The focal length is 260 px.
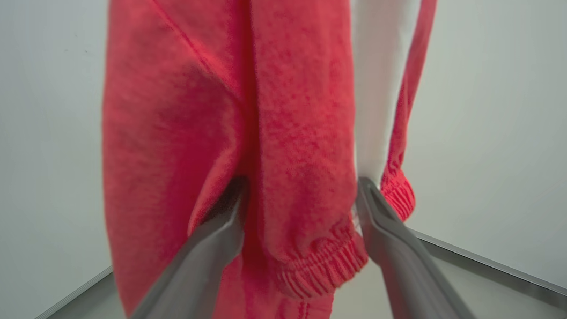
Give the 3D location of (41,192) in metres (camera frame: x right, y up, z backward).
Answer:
(-0.407, -0.056, -0.438)

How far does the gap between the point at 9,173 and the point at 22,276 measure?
0.645ft

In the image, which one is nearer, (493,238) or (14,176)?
(14,176)

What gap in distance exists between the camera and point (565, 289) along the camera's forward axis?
20.71 inches

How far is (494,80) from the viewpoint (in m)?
0.462

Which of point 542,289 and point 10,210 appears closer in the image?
point 10,210

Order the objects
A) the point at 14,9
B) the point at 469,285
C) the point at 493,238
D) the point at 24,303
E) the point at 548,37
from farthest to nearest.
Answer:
the point at 469,285
the point at 493,238
the point at 24,303
the point at 548,37
the point at 14,9

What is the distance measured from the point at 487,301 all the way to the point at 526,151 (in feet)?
1.227

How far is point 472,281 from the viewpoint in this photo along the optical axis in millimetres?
639

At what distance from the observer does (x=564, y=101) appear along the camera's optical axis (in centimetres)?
41.6

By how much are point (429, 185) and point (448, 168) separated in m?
0.060

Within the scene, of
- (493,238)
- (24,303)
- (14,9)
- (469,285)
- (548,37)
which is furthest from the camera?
(469,285)

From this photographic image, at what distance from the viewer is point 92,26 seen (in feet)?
1.398

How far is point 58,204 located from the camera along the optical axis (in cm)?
46.5

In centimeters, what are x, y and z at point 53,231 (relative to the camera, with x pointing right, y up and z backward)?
(-41.7, -13.0, -47.2)

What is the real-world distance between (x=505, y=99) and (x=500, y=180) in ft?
0.555

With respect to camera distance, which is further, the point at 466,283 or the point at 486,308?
the point at 466,283

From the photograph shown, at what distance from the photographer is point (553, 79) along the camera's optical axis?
41.3 centimetres

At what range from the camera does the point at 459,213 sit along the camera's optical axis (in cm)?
59.5

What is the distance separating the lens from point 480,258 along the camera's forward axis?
0.608 meters

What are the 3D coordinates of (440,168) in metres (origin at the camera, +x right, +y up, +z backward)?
(0.356, -0.021, -0.581)

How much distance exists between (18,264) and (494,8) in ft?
3.039

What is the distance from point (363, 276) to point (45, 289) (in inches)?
26.69
